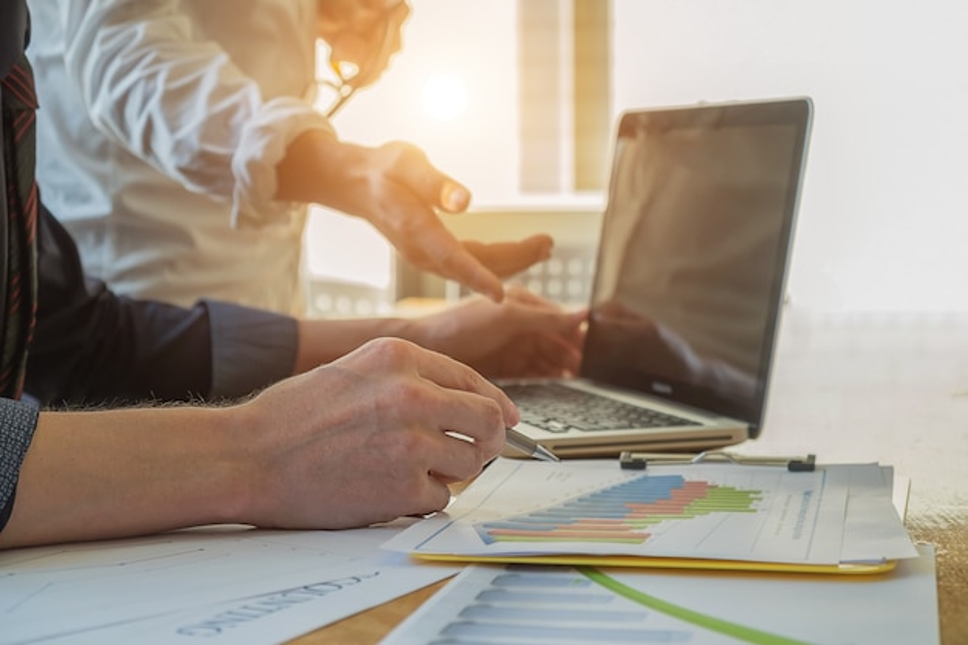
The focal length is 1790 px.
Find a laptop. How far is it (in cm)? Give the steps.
Pixel: (682, 283)
Opposite edges: (617, 453), (756, 101)
Size in the image = sqrt((756 - 617)^2 + (453 - 101)^2) = 378 px
Real size ≈ 25.8 cm
Depth = focal length * real size / size in the image = 1790 * 25.8 / 378 = 122.2 cm
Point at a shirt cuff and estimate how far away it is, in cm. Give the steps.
Pixel: (268, 158)
Opposite edges: (240, 226), (291, 98)
Size in the image = sqrt((291 - 240)^2 + (226 - 98)^2) = 138 px
Real size ≈ 9.9 cm
Depth = focal length * real size / size in the image = 1790 * 9.9 / 138 = 128.4 cm
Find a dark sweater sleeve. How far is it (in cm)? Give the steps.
Pixel: (143, 339)
Opposite edges: (37, 320), (291, 367)
Size in the image = sqrt((291 - 37)^2 + (367 - 320)^2) = 258 px
Real size ≈ 18.8 cm
Depth = focal length * real size / size in the image = 1790 * 18.8 / 258 = 130.4 cm
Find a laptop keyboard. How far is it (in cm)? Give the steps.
Pixel: (582, 410)
Opposite edges: (507, 395), (693, 424)
Size in the image = sqrt((693 - 507)^2 + (424 - 395)^2) = 188 px
Real size ≈ 12.4 cm
Depth = focal length * real size / size in the image = 1790 * 12.4 / 188 = 118.1 cm
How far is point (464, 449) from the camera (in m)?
0.889
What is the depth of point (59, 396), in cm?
128.0
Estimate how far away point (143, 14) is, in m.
1.399
